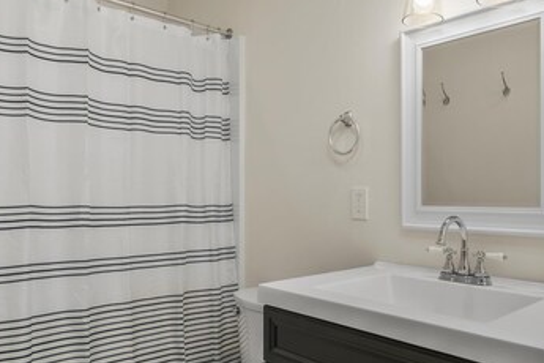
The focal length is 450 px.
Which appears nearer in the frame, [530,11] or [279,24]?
[530,11]

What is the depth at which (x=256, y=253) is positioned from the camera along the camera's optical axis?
7.43ft

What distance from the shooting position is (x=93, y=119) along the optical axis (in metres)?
1.94

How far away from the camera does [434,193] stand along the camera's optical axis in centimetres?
150

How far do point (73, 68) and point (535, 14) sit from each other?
5.45 ft

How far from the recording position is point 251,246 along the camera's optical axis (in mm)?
2302

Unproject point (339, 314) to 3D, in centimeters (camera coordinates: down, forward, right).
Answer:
(33, 109, 17)

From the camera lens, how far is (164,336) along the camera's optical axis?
207cm

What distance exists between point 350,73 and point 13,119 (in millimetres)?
1265

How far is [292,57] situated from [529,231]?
49.4 inches

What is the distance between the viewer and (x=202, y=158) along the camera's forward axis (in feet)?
7.42

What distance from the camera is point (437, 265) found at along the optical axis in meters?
1.48

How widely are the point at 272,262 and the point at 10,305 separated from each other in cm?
105

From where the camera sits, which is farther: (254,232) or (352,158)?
(254,232)

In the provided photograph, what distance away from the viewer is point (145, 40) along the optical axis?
210cm

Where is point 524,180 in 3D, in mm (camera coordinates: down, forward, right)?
(-1, 1287, 749)

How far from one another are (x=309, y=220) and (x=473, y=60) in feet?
3.00

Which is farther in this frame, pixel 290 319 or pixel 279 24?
pixel 279 24

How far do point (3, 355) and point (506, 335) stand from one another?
5.49 feet

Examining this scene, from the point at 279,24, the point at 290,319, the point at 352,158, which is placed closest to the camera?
the point at 290,319

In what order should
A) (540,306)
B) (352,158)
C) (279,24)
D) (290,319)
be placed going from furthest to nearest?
1. (279,24)
2. (352,158)
3. (290,319)
4. (540,306)

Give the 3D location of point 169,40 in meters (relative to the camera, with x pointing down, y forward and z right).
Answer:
(-0.64, 2.17, -0.46)

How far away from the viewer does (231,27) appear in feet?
8.02
